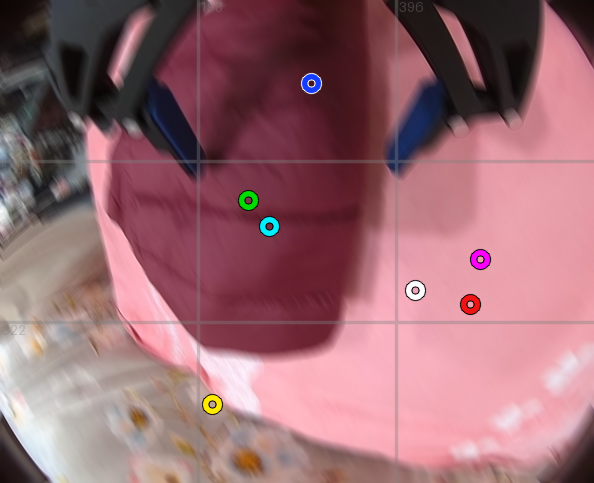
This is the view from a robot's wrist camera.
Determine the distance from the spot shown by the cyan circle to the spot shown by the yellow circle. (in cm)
58.8 centimetres or so.
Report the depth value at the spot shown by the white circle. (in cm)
18.2 centimetres or so.
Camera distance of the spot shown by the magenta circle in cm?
14.3 centimetres from the camera.
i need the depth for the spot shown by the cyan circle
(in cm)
11.2 centimetres from the camera.
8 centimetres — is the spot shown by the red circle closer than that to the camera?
no
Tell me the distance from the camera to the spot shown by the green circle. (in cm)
That's 10.9 centimetres.
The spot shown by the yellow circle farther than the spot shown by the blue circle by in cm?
Roughly 36.6 centimetres farther from the camera.
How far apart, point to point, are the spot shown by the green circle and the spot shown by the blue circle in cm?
My estimate is 6.4 centimetres.
